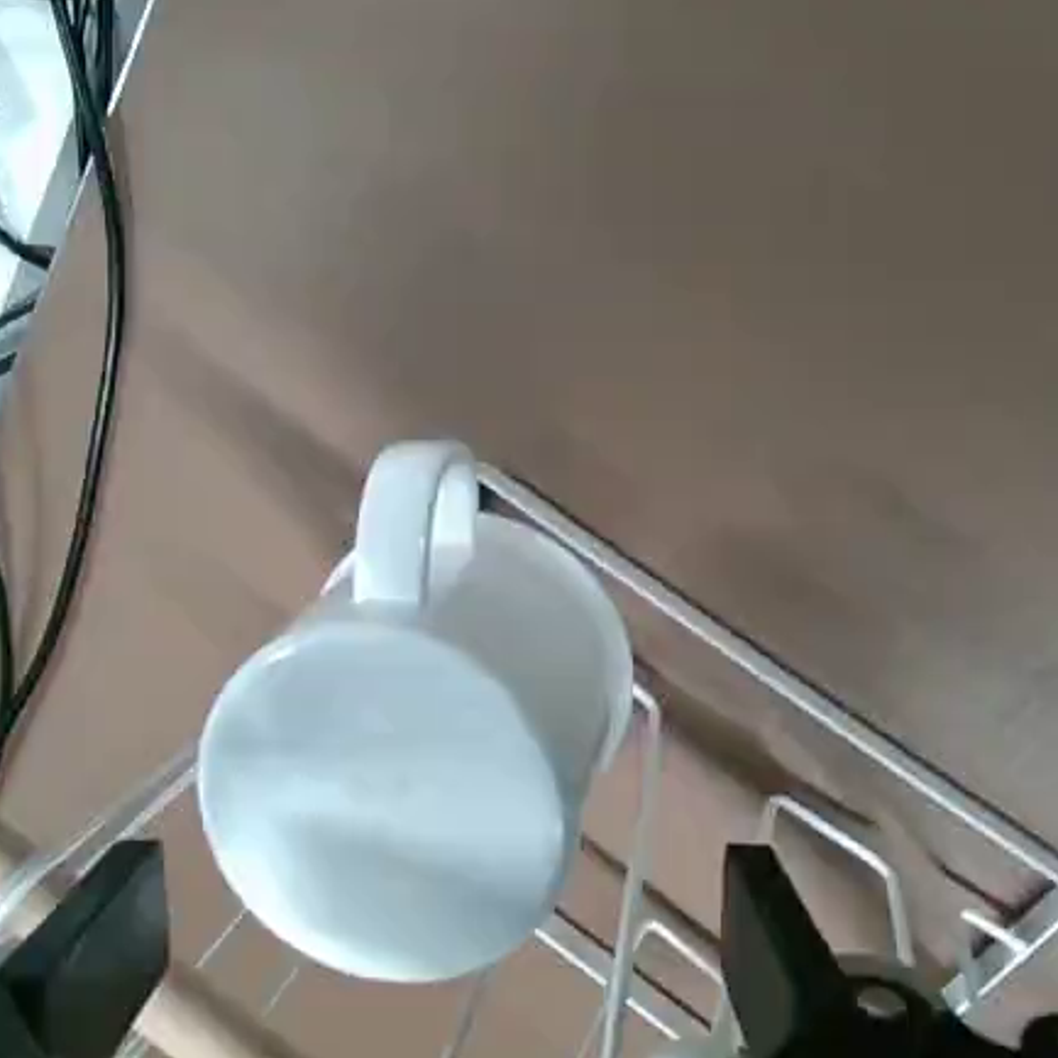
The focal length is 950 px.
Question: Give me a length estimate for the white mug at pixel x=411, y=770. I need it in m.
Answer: Around 0.097 m.

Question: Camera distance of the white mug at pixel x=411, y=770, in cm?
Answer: Around 15.3 cm.

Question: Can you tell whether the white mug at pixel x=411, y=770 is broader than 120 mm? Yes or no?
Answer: No.

